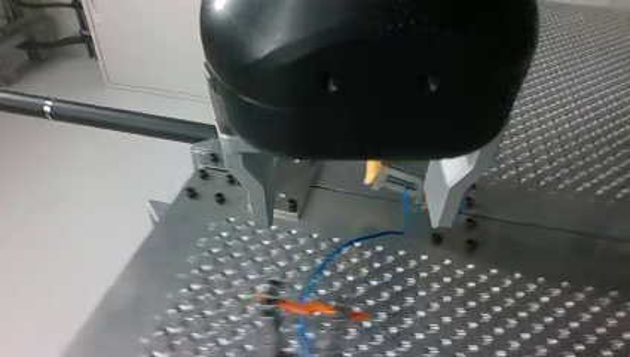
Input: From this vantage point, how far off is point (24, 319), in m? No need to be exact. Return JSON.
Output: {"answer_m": 1.2}
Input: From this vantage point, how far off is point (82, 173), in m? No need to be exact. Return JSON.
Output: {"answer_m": 1.6}
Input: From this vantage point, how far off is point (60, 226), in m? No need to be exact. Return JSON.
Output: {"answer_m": 1.4}
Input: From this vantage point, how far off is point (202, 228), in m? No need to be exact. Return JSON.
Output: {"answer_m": 0.4}
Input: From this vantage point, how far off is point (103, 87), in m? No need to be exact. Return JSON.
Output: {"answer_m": 2.0}
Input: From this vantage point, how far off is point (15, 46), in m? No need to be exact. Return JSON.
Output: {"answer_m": 2.0}
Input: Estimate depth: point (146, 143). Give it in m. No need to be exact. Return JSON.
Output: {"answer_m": 1.8}
